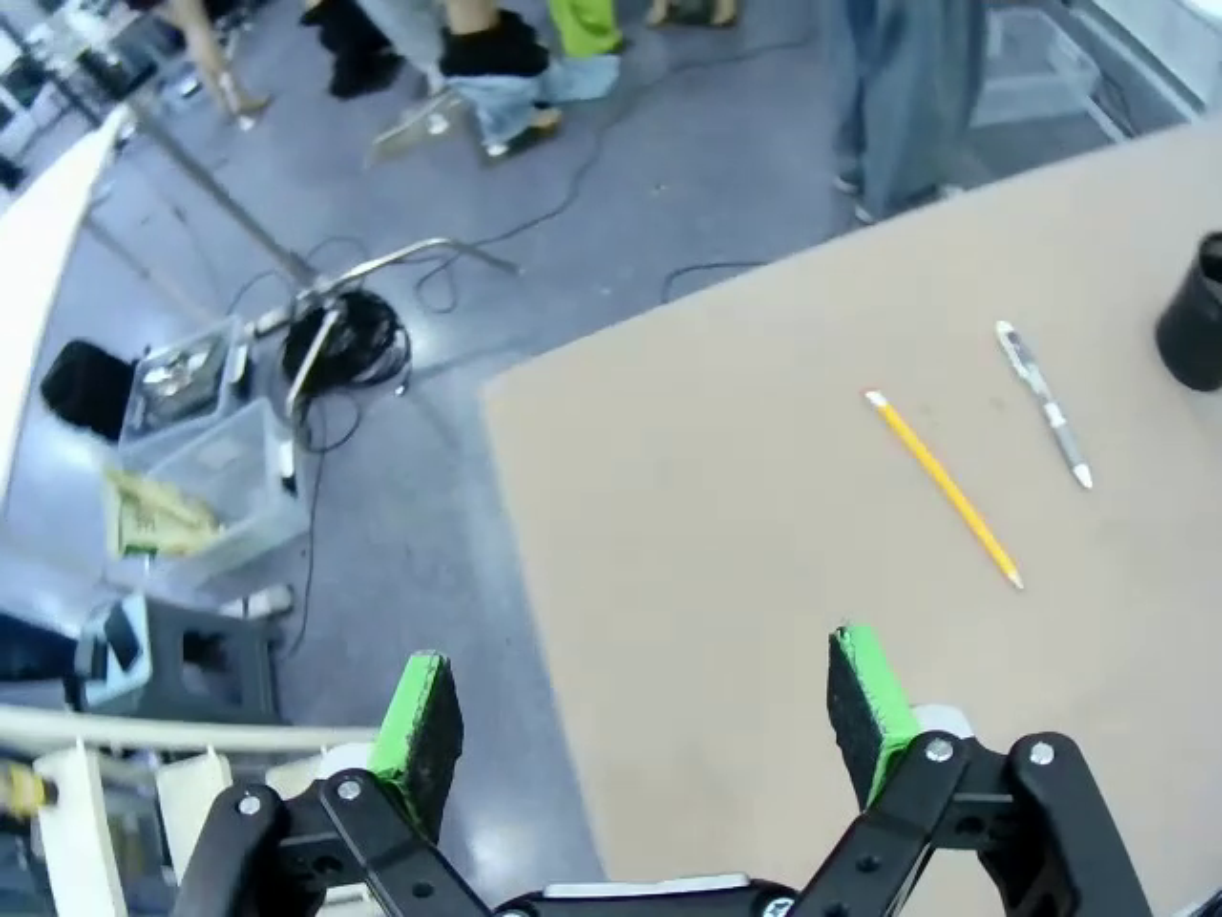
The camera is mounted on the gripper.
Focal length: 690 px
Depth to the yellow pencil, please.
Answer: The distance from the camera to the yellow pencil is 424 mm.
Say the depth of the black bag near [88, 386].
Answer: The camera sees the black bag near [88, 386] at a depth of 1894 mm.
